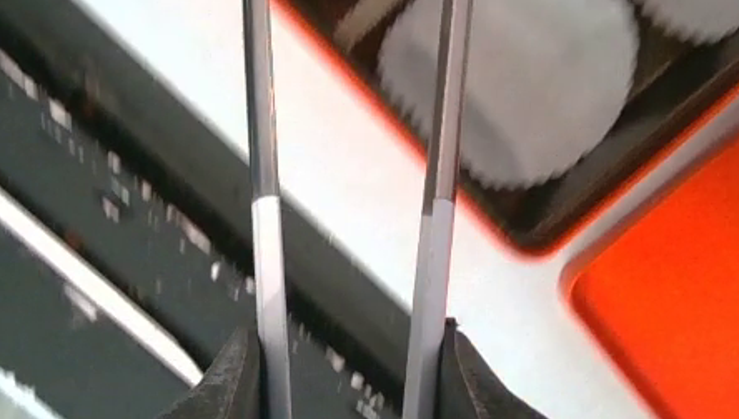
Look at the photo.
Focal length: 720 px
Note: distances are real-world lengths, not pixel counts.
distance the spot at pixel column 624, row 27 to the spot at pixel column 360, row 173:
119 mm.
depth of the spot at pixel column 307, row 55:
302 mm.
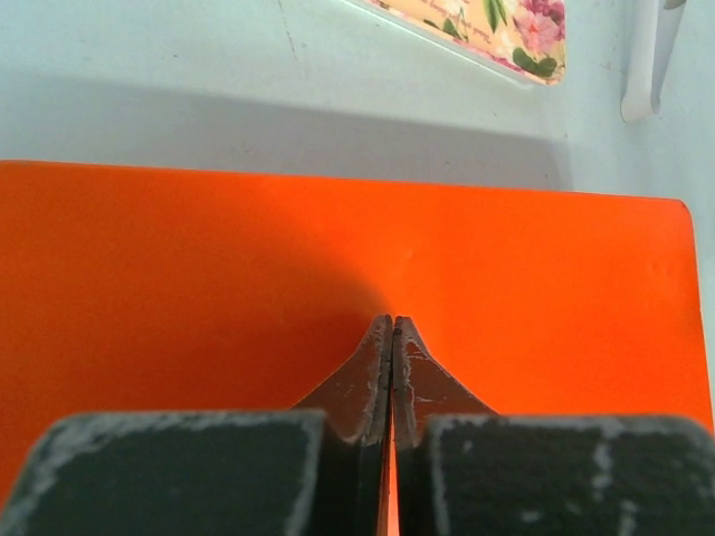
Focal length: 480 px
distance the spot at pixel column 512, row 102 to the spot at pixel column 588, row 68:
106 mm.
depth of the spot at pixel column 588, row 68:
353 mm.
